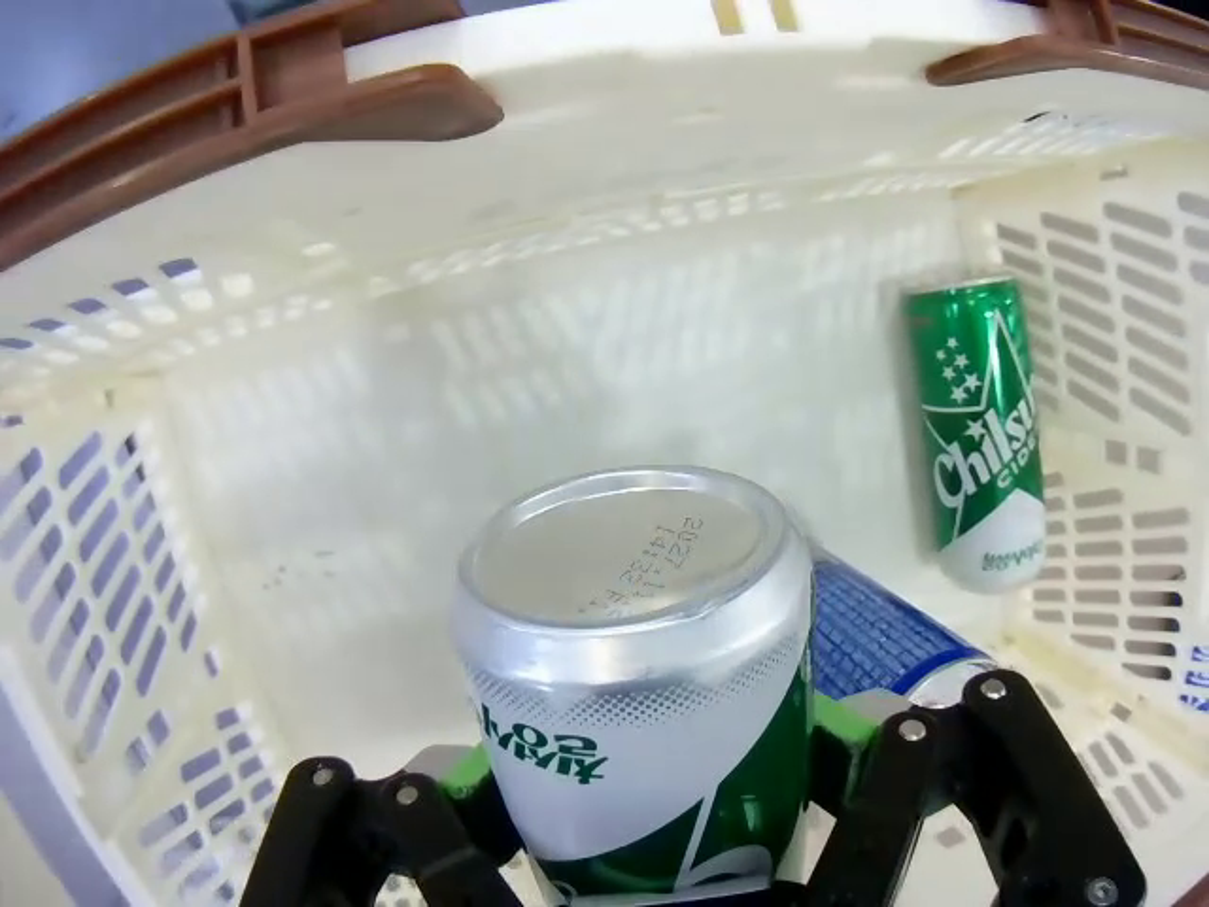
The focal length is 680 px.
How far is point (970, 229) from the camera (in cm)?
27.0
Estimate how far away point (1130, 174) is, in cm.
17.2
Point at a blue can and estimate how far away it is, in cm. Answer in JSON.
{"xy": [879, 633], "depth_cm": 19.1}
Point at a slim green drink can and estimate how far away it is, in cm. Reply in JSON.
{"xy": [631, 681], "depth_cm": 8.0}
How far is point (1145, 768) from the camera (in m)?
0.193
